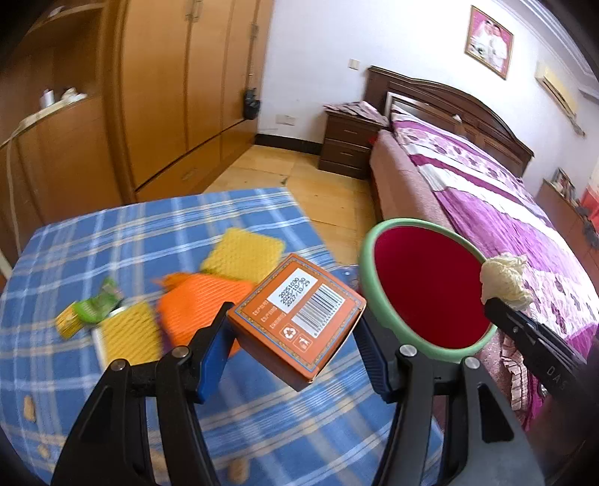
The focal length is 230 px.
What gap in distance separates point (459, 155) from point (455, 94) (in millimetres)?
705

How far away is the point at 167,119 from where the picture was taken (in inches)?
29.68

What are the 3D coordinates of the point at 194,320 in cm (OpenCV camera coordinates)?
(-7.9, 5.6, 15.9)

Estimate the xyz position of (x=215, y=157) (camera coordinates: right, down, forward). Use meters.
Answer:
(-0.525, -0.585, 1.343)

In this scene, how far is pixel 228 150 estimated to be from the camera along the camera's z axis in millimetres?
1512

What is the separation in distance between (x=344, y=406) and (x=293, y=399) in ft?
0.157

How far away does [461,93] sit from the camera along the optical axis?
1321 mm

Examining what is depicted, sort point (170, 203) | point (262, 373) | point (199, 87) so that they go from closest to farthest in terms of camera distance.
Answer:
point (262, 373) < point (170, 203) < point (199, 87)

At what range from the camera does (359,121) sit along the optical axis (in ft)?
4.961

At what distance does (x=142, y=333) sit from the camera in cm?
15.5

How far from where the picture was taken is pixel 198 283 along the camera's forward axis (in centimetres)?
17.6

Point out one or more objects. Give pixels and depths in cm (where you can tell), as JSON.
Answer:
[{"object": "small yellow pack", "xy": [69, 323]}, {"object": "orange foam net", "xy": [202, 310]}, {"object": "blue checked tablecloth", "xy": [112, 239], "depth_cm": 26.9}, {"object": "orange carton", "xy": [297, 318], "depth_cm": 8.7}, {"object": "green wrapper", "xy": [97, 306]}]

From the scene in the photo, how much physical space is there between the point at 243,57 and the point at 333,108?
2.663 ft

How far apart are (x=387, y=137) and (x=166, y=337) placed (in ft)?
5.641

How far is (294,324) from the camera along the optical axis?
0.085m

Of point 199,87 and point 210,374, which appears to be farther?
point 199,87

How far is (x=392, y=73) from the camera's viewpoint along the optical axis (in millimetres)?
1407

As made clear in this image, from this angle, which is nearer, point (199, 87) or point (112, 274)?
point (112, 274)
